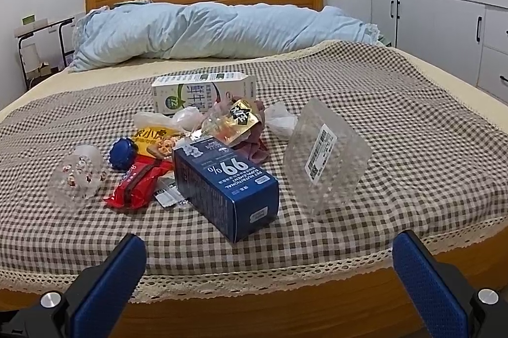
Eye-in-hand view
How far does the blue carton extend at its longest? Tell me briefly.
Answer:
That's around 14.2 cm.
The blue carton width? Tell me briefly.
Answer:
8.6 cm
Camera-to-blue carton range? Tell me briefly.
Answer:
31.5 cm from the camera.
How far do you reckon the red wrapper at pixel x=133, y=194 is from the blue carton at pixel x=235, y=194? Tell me briefly.
Answer:
It comes to 15.9 cm.
